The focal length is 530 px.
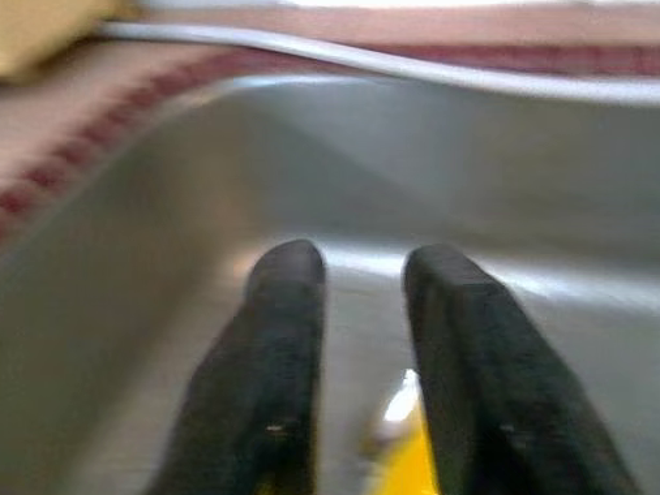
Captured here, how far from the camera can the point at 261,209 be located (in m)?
0.344

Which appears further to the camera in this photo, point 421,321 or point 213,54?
point 213,54

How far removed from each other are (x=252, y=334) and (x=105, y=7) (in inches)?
14.65

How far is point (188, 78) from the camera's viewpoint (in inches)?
11.68

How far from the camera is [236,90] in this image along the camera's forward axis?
29.8 cm

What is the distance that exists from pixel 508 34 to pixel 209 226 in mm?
212

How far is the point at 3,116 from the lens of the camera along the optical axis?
0.267 m

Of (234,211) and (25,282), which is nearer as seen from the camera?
(25,282)

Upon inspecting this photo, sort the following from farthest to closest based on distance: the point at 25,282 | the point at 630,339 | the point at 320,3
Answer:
the point at 320,3 > the point at 630,339 > the point at 25,282

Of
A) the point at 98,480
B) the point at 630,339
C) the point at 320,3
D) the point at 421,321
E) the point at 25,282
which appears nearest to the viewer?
the point at 421,321

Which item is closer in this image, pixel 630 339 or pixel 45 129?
pixel 45 129

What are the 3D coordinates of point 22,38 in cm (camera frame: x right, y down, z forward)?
(-17.4, -11.8, 28.3)

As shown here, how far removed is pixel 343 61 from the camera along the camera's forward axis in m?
0.278

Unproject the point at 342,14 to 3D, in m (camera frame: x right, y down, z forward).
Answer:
(0.008, -0.151, 0.330)

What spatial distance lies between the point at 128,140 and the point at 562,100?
0.229 metres

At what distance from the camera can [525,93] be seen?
25.5cm

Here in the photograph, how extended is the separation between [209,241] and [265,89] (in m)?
0.108

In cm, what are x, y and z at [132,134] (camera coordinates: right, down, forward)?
(-11.1, -6.3, 28.5)

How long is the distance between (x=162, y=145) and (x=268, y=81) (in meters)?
0.072

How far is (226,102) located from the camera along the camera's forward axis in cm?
30.1

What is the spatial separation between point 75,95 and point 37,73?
4.8 centimetres

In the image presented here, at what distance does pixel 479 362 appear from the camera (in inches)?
2.52

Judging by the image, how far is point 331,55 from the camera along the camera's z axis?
0.915ft
